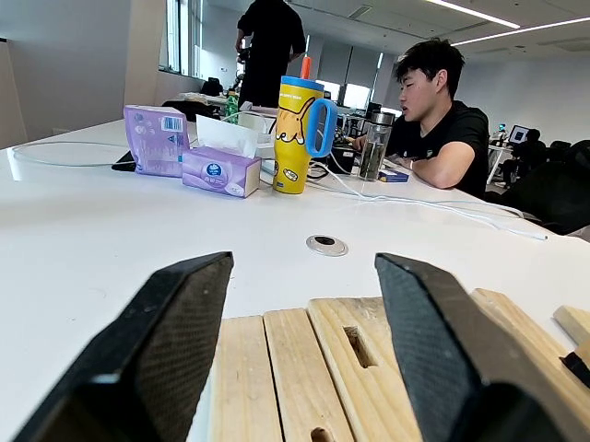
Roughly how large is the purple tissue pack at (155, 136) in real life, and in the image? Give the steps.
Real size ≈ 11.9 cm
Edge pixels: (153, 174), (157, 106)
Size in pixels = √((157 - 153)² + (174 - 106)²) = 68 px
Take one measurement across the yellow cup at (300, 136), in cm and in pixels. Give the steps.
Real size ≈ 11.3 cm
Edge pixels: (275, 133), (332, 140)
Size in pixels = √((332 - 275)² + (140 - 133)²) = 57 px
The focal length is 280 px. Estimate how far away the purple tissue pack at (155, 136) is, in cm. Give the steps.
Depth = focal length × real size / size in pixels = 280 × 11.9 / 68 = 49.0 cm
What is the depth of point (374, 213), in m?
0.55
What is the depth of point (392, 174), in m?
0.84
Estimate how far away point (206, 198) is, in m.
0.47
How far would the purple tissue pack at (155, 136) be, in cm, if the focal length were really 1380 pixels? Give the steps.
Depth = focal length × real size / size in pixels = 1380 × 11.9 / 68 = 241.5 cm
